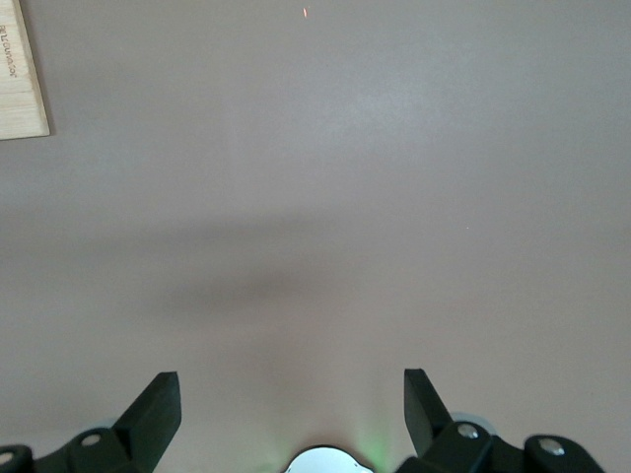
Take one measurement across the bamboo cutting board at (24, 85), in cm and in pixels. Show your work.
Physical size ≈ 16.3 cm
Edges: (24, 23), (24, 137)
Size in pixels = 137 - 23 = 114 px
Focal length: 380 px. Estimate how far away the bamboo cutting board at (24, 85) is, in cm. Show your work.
Depth = focal length · physical size / size in pixels = 380 · 16.3 / 114 = 54.3 cm
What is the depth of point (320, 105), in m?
0.58
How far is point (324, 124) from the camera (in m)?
0.58
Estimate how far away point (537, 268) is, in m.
0.63
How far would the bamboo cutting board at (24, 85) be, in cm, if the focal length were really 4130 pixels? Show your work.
Depth = focal length · physical size / size in pixels = 4130 · 16.3 / 114 = 590.5 cm
